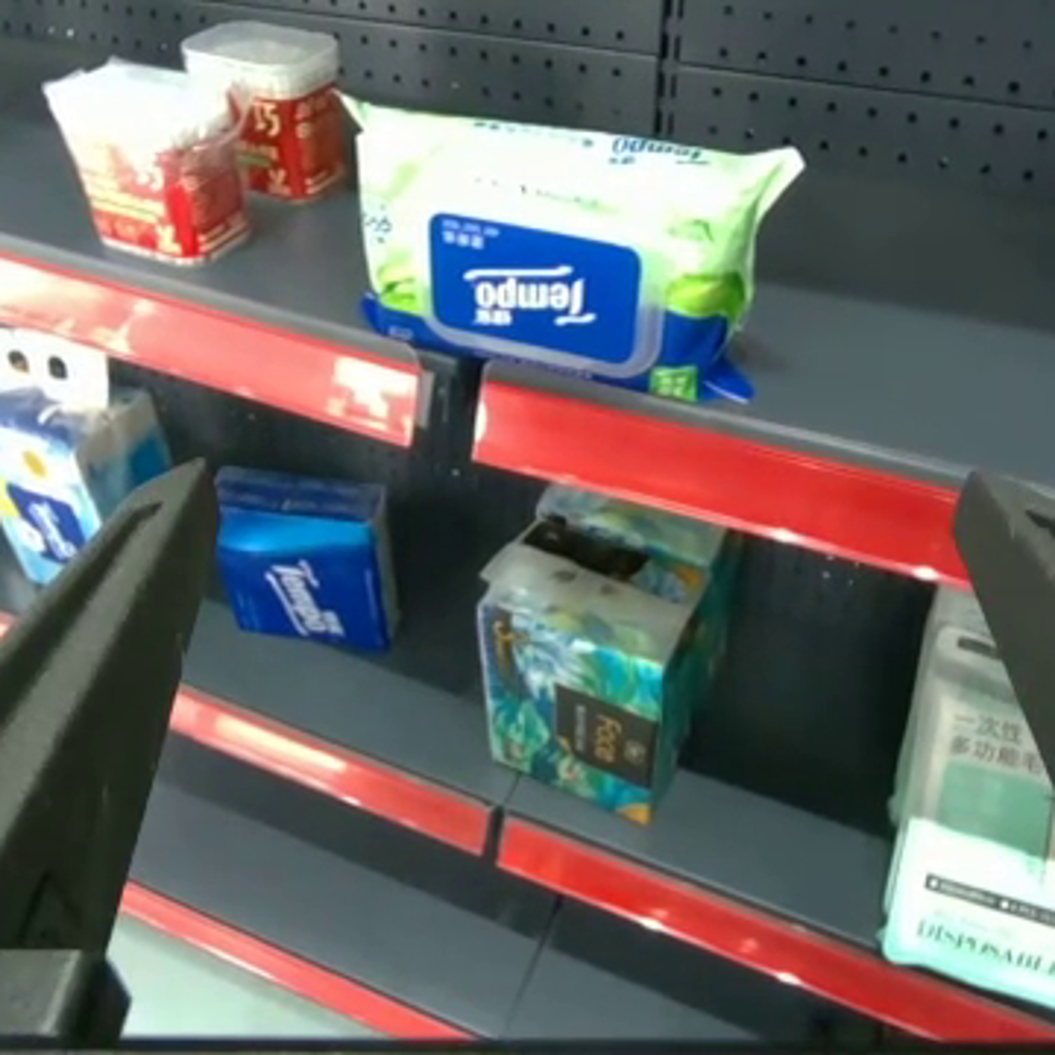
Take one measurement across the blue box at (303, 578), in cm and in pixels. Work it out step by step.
True size ≈ 13.0 cm
Endpoints: (296, 634), (316, 477)
Size in the image = sqrt((316 - 296)^2 + (634 - 477)^2) = 158 px
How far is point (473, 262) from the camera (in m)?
0.408
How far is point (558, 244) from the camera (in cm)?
39.1
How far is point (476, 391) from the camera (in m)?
0.464
